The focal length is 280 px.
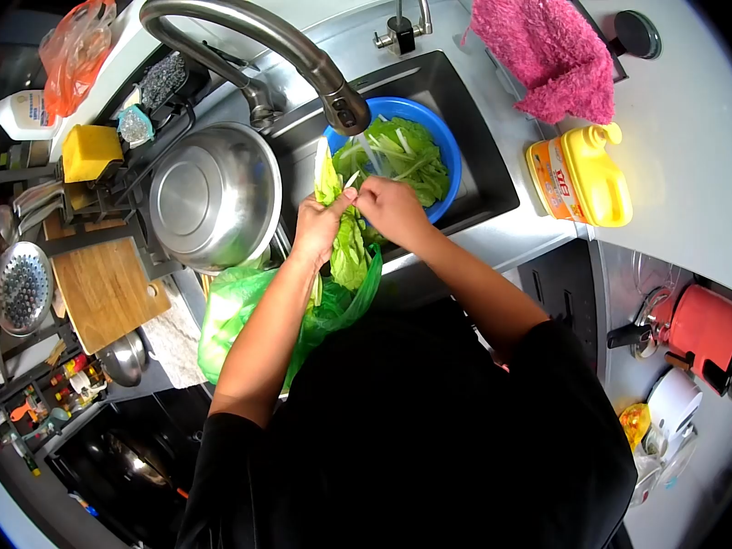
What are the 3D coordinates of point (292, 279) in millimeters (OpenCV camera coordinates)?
(-100, 6, 375)

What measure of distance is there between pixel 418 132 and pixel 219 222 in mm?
471

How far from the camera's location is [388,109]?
1.902ft

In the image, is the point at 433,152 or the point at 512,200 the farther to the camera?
the point at 433,152

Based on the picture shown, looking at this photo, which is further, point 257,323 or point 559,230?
point 559,230

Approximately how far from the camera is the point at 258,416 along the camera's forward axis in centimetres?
29.8

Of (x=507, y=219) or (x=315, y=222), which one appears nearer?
(x=315, y=222)

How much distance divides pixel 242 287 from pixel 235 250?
3.47 inches

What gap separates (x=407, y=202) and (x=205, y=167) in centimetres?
35.1

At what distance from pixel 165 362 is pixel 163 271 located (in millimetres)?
342

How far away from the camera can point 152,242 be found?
1.755ft

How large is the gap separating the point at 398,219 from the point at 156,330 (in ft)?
2.38

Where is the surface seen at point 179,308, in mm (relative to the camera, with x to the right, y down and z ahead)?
(-474, 85, 599)

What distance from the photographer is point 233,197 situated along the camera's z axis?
438 mm

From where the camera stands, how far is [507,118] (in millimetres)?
447

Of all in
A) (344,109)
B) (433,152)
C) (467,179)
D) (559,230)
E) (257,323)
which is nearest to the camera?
(344,109)

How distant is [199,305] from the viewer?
0.60 m

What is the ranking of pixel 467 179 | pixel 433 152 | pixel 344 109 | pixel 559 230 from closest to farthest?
1. pixel 344 109
2. pixel 559 230
3. pixel 433 152
4. pixel 467 179

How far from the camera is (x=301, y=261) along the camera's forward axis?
38.1 cm

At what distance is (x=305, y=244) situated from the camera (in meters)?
0.38

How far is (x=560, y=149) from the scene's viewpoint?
31.3 centimetres

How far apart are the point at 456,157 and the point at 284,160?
43.0cm

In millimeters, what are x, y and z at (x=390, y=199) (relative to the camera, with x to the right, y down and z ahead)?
(33, -103, 378)
